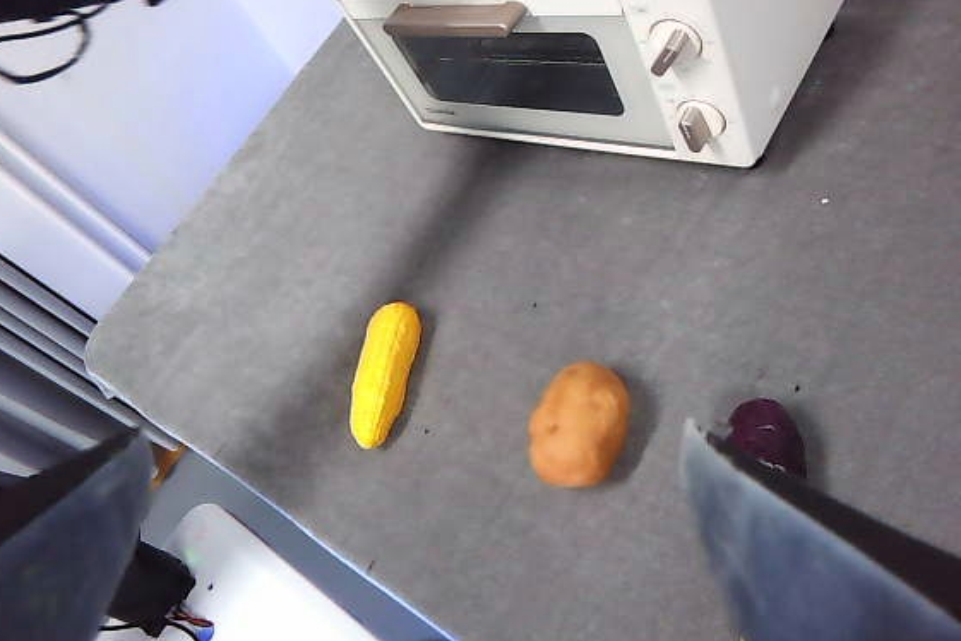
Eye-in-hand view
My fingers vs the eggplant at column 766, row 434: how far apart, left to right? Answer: 0.20 m right
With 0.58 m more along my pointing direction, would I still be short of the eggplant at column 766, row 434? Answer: No
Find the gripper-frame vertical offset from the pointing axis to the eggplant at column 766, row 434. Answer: 0.17 m down
